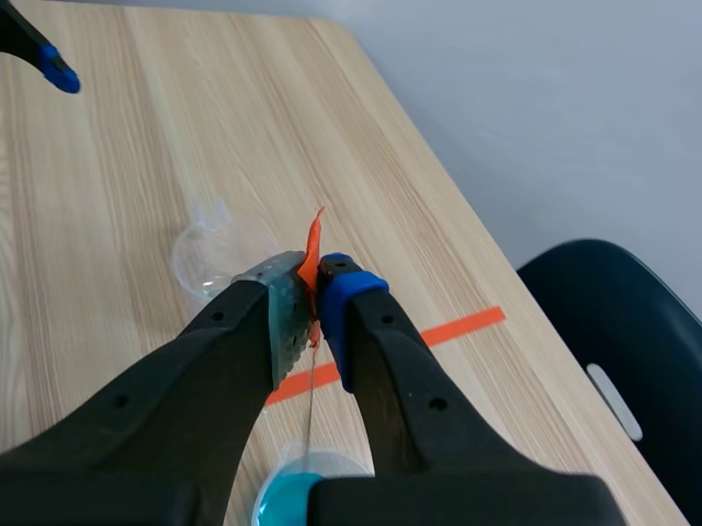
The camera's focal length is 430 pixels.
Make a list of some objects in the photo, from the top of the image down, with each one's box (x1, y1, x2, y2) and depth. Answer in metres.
- clear plastic cup: [171, 199, 281, 319]; 0.481 m
- black chair: [518, 240, 702, 525]; 0.585 m
- orange tape strip: [265, 307, 506, 405]; 0.422 m
- clear plastic cup: [251, 444, 371, 526]; 0.348 m

